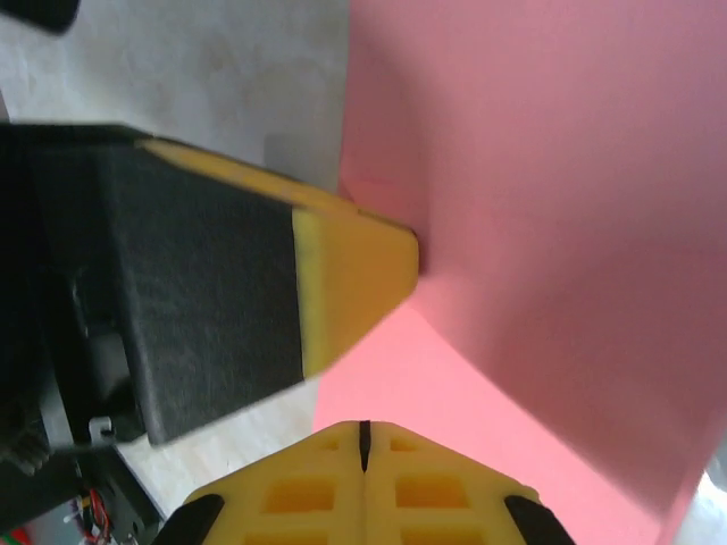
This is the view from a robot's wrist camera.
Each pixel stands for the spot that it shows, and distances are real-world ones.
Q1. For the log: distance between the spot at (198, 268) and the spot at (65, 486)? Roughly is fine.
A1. ~13 inches

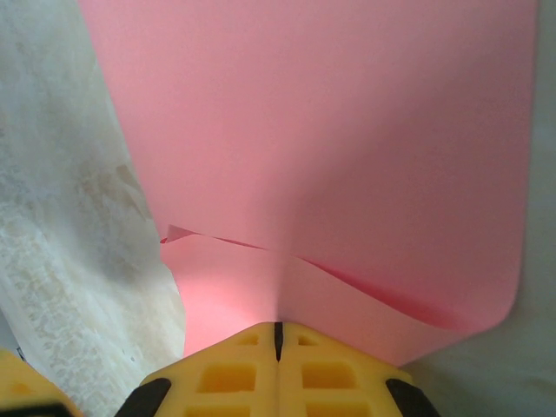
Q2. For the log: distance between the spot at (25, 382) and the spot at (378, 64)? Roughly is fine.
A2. ~5 inches

